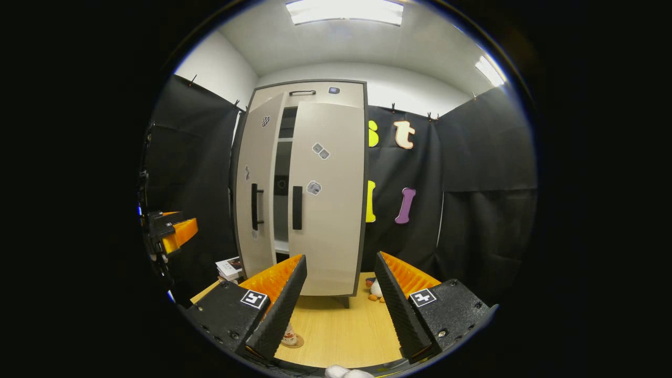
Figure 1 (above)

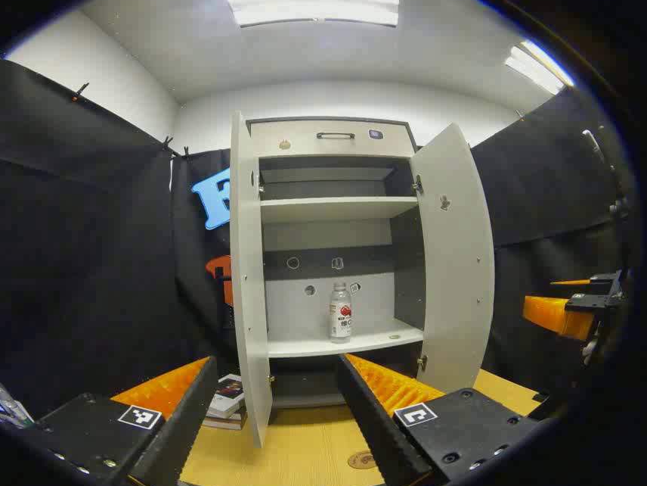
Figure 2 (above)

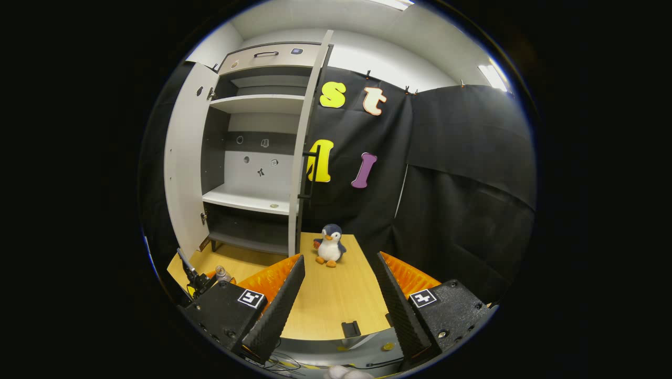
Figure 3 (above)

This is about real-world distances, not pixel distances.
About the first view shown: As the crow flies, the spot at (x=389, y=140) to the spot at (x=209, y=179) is 57 inches.
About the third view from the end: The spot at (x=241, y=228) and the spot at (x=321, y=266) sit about 14 inches from each other.
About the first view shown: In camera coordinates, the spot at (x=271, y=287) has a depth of 3 inches.
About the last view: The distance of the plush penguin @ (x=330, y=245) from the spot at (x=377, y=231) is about 32 inches.
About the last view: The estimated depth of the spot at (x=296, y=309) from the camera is 17 inches.
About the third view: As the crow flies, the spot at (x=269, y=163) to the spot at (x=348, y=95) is 34 inches.
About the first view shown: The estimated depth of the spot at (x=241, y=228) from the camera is 21 inches.
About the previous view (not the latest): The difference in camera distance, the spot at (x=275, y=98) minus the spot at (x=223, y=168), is 16 inches.
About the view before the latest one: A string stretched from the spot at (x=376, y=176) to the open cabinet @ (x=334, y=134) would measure 11 inches.
